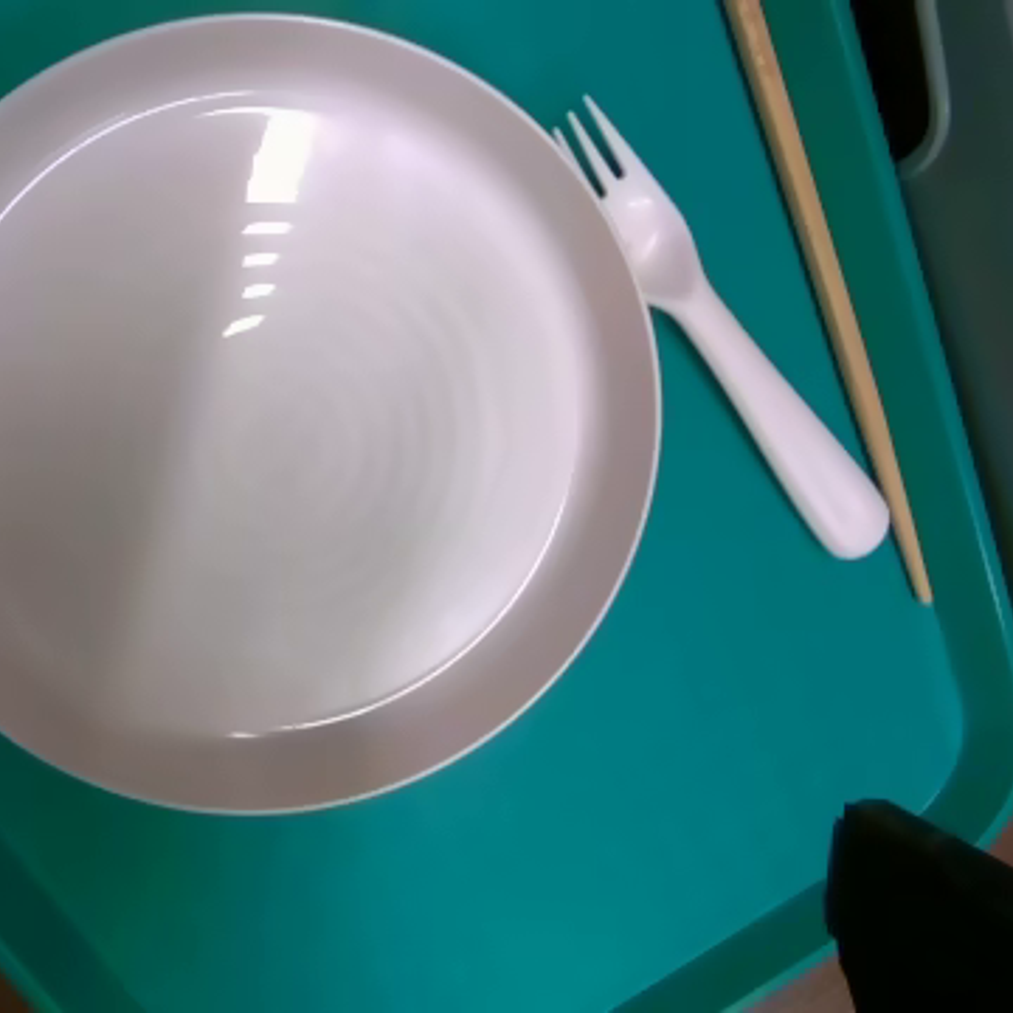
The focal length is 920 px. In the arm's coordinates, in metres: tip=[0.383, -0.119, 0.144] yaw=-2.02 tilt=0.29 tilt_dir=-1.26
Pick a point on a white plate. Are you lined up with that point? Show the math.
White plate: pixel (254, 384)
Going straight down, the gripper lands at: (270, 500)
Error right in the image ≈ -0.003 m
Error up in the image ≈ 0.030 m
Image right, in the arm's axes = (cos(yaw), sin(yaw)) = (cos(-2.02), sin(-2.02)) = (-0.434, -0.901)
Image up, in the arm's axes = (-sin(yaw), cos(yaw)) = (0.901, -0.434)
Move = error right × image right + error up × image up = -0.003 × (-0.434, -0.901) + 0.030 × (0.901, -0.434) = (0.028, -0.010) m
New position = tip + move = (0.383, -0.119) + (0.028, -0.010) = (0.411, -0.129) m
Length of the move = √(0.028² + (-0.010)²) = 0.030 m
Lined up (within 0.02 m)? 0.030 ≥ 0.02, so no
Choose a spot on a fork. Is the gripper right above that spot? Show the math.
Fork: pixel (823, 476)
Going straight down, the gripper lands at: (270, 500)
Error right in the image ≈ 0.156 m
Error up in the image ≈ 0.002 m
Image right, in the arm's axes = (cos(yaw), sin(yaw)) = (cos(-2.02), sin(-2.02)) = (-0.434, -0.901)
Image up, in the arm's axes = (-sin(yaw), cos(yaw)) = (0.901, -0.434)
Move = error right × image right + error up × image up = 0.156 × (-0.434, -0.901) + 0.002 × (0.901, -0.434) = (-0.066, -0.141) m
New position = tip + move = (0.383, -0.119) + (-0.066, -0.141) = (0.317, -0.260) m
Length of the move = √((-0.066)² + (-0.141)²) = 0.156 m
Lined up (within 0.02 m)? 0.156 ≥ 0.02, so no
